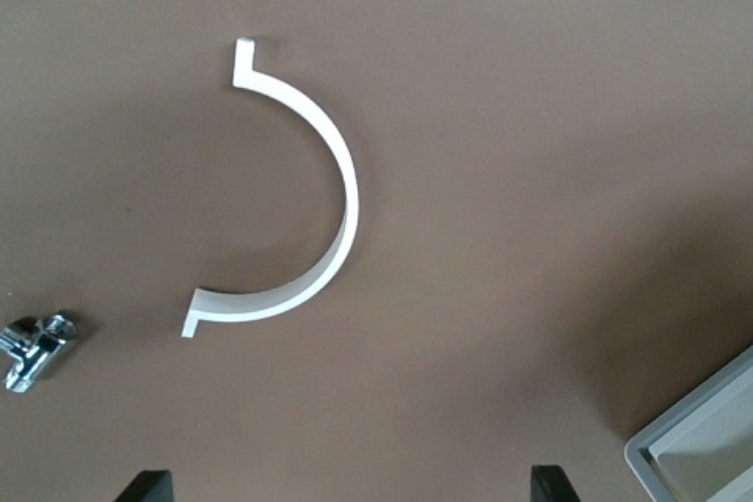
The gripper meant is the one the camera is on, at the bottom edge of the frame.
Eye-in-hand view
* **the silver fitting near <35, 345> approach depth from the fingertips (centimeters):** 23
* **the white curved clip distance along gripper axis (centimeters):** 24
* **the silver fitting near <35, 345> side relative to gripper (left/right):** left
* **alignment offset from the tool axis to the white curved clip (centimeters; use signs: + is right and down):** (-11, -1)
